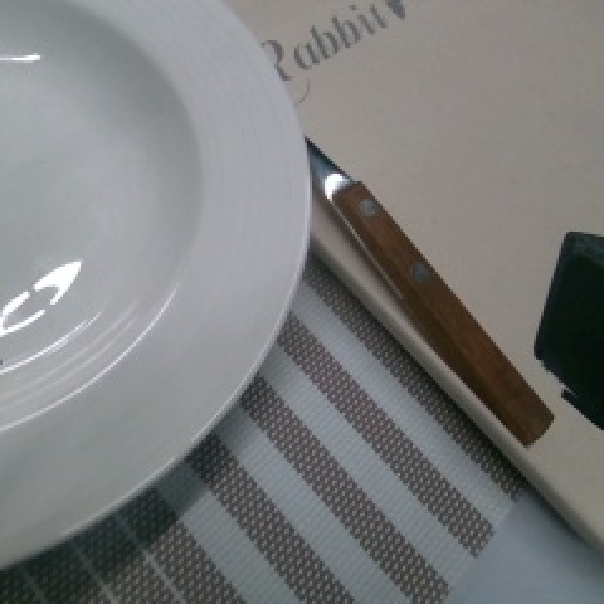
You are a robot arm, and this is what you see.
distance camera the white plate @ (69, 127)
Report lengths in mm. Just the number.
187
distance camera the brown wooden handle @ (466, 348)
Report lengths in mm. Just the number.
168
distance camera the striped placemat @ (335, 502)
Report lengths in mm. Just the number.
157
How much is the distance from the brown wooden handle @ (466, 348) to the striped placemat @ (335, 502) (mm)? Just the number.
62
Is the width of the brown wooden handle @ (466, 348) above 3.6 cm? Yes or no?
No
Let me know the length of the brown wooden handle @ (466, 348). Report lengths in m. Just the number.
0.098
